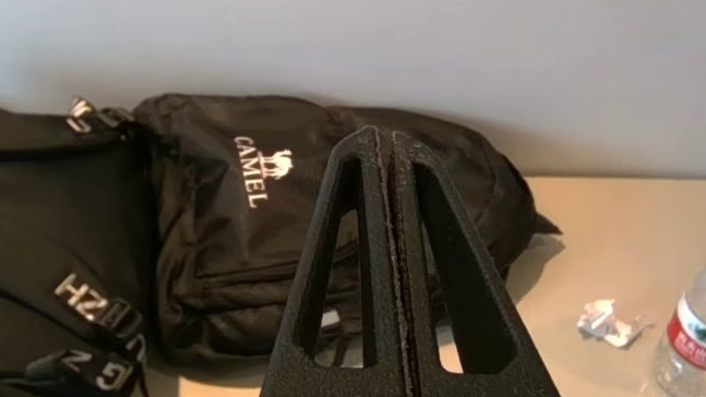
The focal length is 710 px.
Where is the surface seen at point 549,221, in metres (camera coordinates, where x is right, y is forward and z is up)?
(0.207, 0.763, -0.024)

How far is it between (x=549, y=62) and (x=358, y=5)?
208 mm

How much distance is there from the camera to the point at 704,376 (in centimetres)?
61.6

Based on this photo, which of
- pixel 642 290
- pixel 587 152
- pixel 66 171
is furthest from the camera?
pixel 587 152

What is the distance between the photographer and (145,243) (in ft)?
2.252

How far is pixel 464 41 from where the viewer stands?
72.8cm

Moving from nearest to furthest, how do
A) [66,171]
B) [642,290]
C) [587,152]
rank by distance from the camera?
[66,171]
[642,290]
[587,152]

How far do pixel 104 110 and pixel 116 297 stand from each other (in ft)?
0.814

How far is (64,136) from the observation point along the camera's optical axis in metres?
0.679

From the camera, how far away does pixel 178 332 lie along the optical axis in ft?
2.202

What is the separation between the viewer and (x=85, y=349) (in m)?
0.550

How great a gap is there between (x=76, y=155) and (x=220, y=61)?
0.605ft

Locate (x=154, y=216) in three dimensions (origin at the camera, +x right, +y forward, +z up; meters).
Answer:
(-0.210, 0.742, -0.019)

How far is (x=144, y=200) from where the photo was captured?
28.35 inches

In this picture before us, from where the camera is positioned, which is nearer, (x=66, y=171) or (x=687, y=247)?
(x=66, y=171)

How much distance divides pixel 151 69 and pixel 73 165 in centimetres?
16.3

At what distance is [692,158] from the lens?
2.725ft

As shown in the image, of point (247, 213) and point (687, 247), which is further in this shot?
point (687, 247)

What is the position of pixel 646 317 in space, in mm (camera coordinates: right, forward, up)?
(288, 716, -118)

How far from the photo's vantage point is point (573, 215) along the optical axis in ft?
2.652

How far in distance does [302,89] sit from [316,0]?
116 millimetres

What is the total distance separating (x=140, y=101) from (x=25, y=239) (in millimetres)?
290
